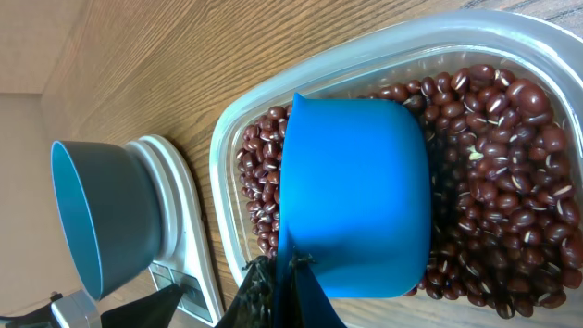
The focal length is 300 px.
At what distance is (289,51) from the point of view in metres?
0.208

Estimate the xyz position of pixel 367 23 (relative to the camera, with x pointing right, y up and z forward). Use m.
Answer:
(0.043, 0.079, 0.167)

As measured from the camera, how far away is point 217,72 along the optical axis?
0.879ft

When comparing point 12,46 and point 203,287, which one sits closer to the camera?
point 203,287

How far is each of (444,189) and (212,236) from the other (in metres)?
0.260

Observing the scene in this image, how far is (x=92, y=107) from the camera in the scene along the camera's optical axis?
540 mm

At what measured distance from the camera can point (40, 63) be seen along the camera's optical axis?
26.64 inches

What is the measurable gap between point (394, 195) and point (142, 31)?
0.376 meters

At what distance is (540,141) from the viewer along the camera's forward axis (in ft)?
0.299

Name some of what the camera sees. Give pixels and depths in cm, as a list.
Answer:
- scoop (355, 197): 8.9 cm

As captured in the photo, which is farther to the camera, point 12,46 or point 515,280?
point 12,46

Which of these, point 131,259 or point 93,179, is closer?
point 93,179

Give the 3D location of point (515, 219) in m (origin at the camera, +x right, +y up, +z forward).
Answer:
(0.075, -0.018, 0.099)

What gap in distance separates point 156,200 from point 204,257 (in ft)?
0.255

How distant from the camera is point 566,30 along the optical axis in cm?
11.4

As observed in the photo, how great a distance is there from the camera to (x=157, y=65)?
0.342 meters

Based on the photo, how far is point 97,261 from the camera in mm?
350

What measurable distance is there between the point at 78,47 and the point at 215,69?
43.7 cm
